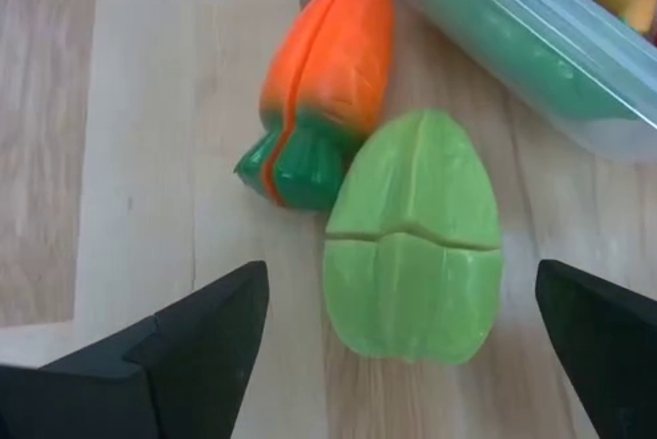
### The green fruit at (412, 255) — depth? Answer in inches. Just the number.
4.6

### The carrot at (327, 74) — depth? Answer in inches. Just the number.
5.1

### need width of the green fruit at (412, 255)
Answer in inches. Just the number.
1.9

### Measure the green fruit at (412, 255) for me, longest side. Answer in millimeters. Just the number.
71

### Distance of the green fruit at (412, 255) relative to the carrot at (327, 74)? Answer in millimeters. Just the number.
59

